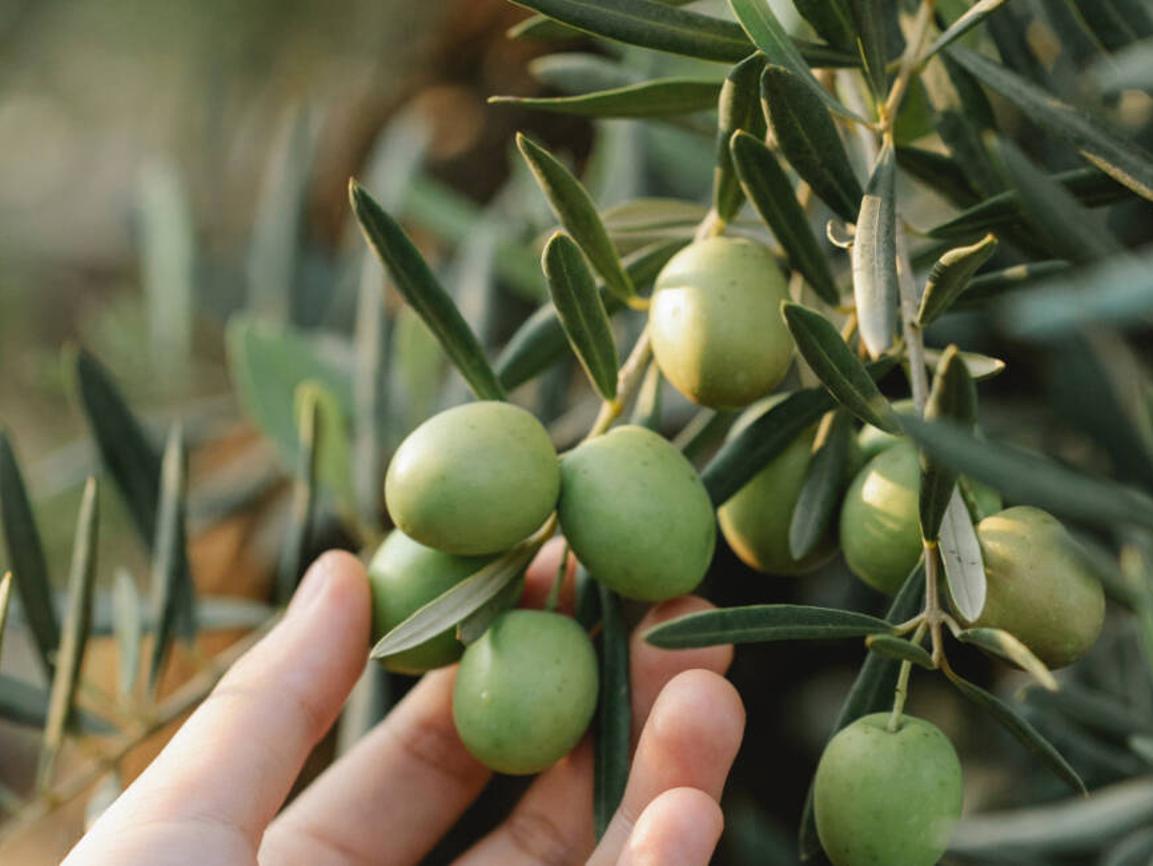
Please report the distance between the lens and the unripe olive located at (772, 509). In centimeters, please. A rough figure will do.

19

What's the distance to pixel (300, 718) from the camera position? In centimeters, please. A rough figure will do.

23

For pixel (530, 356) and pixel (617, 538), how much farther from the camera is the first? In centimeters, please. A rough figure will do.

4

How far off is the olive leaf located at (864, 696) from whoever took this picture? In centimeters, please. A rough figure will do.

19

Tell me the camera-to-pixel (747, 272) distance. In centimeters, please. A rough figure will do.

18

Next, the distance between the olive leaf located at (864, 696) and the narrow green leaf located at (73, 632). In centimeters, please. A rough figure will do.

12

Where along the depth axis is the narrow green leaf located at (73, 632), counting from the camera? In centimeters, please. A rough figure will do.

22

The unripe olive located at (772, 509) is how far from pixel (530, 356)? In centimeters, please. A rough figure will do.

5

